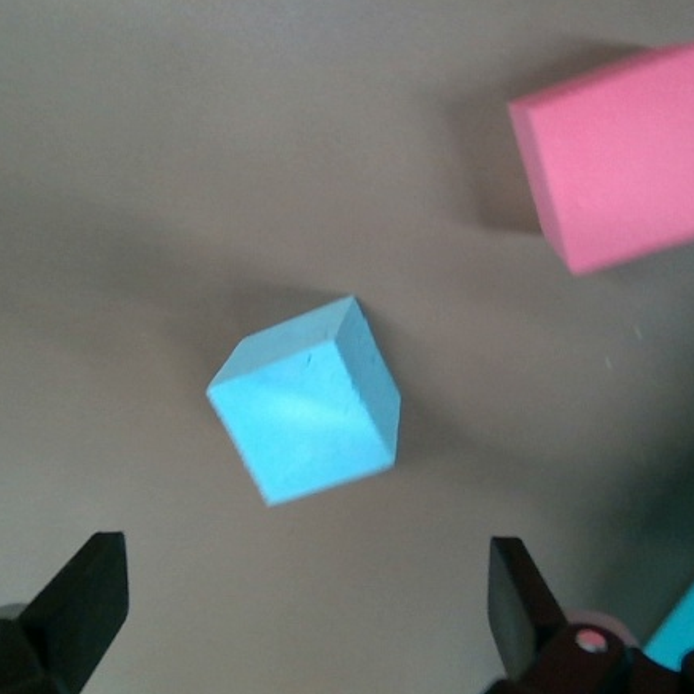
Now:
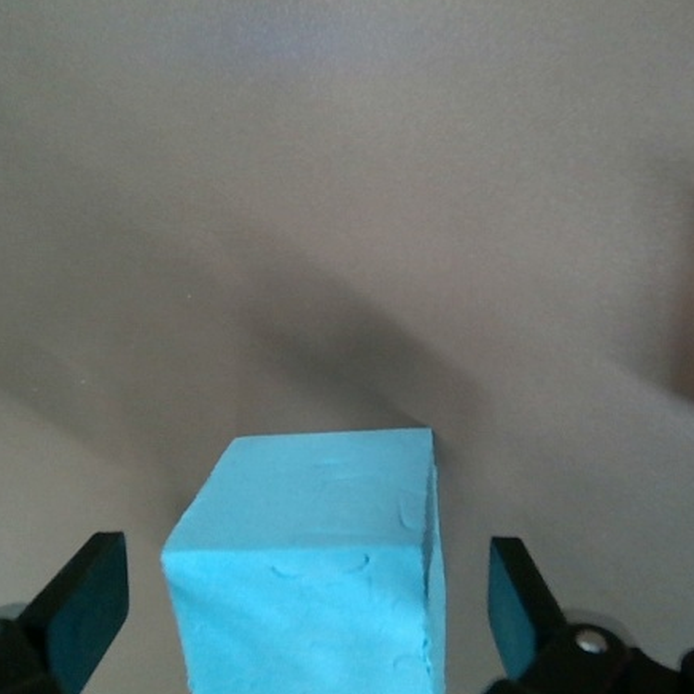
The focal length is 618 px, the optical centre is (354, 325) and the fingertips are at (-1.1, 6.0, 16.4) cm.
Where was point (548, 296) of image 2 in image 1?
[391, 192]
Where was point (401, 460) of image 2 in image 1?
[333, 314]
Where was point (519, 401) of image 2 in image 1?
[400, 261]
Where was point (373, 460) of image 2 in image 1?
[318, 319]
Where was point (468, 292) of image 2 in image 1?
[345, 206]
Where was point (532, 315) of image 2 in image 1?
[387, 207]
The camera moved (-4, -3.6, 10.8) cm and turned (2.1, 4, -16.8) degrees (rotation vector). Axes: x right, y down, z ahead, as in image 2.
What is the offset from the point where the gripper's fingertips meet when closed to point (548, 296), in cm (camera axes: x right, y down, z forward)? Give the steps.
Match in image 1: (391, 192)
Lens distortion: small
Without the rotation = (391, 192) rotated by (-2.1, -4, 16.8) degrees = (381, 226)
Parallax in x = 381 - 548 = -167 px
Pixels from centre = 381 - 354 = 27 px
Depth = (focal length * move right - pixels from centre * move ahead) / parallax = (618 * (-4) - 27 * 10.8) / (-167) = (-2472 - 291.6) / (-167) = -2763.6 / (-167) = 16.5 cm
Right of the camera = (x - centre x) * depth / focal length = (548 - 354) * 16.5 / 618 = 5.2 cm
Down from the camera = (y - centre y) * depth / focal length = (296 - 325) * 16.5 / 618 = -0.8 cm
From the fingertips = (right, down, depth) - fingertips = (5.2, -0.8, 16.5) - (-1.1, 6.0, 16.4) = (6.3, -6.8, 0.1) cm
If I closed now, would that point be between the fingertips? no
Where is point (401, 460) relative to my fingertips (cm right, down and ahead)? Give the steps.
Match in image 1: (333, 314)
Lens distortion: small
Without the rotation = (333, 314) rotated by (-2.1, -4, 16.8) degrees = (291, 324)
Parallax in y = 324 - 460 = -136 px
Pixels from centre = 324 - 325 = -1 px
Depth = (focal length * move down - pixels from centre * move ahead) / parallax = (618 * (-3.6) - (-1) * 10.8) / (-136) = (-2224.8 - (-10.8)) / (-136) = -2214 / (-136) = 16.3 cm
Right of the camera = (x - centre x) * depth / focal length = (401 - 354) * 16.3 / 618 = 1.2 cm
Down from the camera = (y - centre y) * depth / focal length = (460 - 325) * 16.3 / 618 = 3.6 cm
From the fingertips = (right, down, depth) - fingertips = (1.2, 3.6, 16.3) - (-1.1, 6.0, 16.4) = (2.3, -2.4, -0.1) cm
If I closed now, would that point be between the fingertips? no
